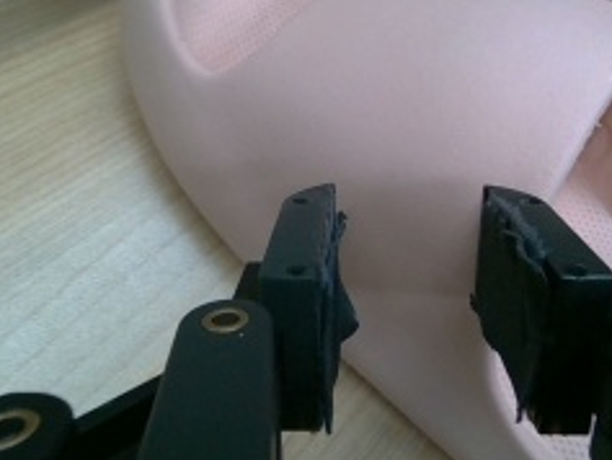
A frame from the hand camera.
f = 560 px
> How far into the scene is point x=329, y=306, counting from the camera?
8.1cm
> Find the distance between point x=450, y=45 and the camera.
10.6cm
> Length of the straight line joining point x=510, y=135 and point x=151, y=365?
10.4cm
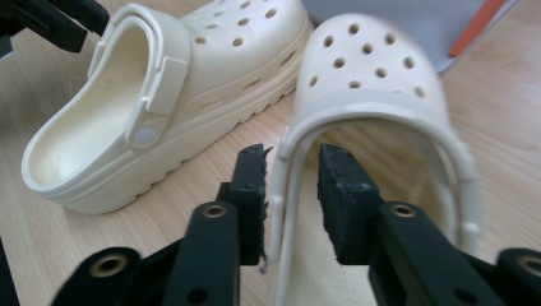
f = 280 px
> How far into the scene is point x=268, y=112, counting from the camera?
24.9cm
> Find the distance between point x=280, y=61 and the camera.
22.2cm
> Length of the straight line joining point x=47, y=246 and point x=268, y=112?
22.0cm
